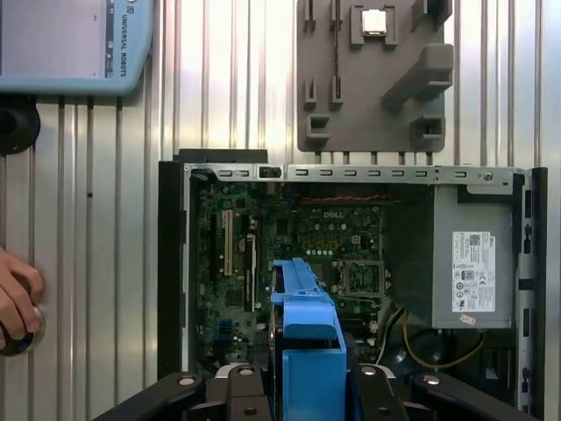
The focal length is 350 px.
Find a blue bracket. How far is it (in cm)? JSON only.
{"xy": [314, 373], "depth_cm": 11.9}
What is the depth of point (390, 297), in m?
0.450
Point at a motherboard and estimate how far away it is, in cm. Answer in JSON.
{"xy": [254, 224], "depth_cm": 40.6}
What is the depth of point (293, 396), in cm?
11.8
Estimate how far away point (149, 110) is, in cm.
48.8
